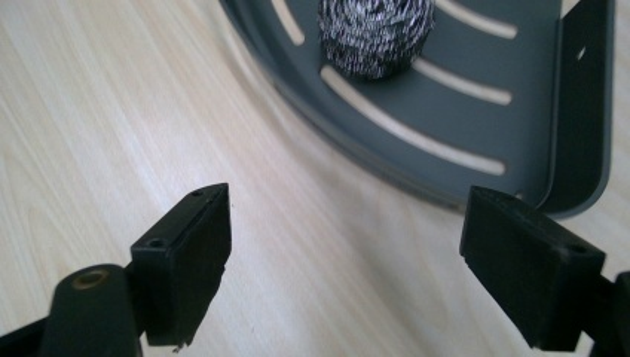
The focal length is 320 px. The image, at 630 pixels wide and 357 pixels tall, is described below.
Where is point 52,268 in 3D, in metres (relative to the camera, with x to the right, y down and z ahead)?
(-0.157, 0.054, 0.193)

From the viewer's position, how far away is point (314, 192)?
184mm

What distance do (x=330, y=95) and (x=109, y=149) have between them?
5.55 inches

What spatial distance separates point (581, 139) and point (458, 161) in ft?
0.183

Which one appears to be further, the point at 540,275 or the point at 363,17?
the point at 363,17

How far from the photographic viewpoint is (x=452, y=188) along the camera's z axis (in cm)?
17.8

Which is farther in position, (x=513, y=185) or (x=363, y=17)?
(x=513, y=185)

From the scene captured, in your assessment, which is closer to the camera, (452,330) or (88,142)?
(452,330)

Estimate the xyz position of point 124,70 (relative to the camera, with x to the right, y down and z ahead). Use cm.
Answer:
(-12.3, -6.9, 20.7)

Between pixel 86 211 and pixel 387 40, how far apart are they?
0.198 metres

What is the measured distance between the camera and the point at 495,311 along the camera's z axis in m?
0.167

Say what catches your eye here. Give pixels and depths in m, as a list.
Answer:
- dark grey quarter-round slotted tray (476, 112): 0.182 m
- steel wool scourer (376, 33): 0.154 m

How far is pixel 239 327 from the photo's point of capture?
17.8 cm

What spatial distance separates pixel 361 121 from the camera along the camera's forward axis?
188 millimetres

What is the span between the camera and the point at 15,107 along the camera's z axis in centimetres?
21.0

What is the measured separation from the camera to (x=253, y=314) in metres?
0.179

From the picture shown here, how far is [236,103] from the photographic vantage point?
196 millimetres

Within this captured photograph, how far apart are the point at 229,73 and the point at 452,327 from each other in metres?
0.192
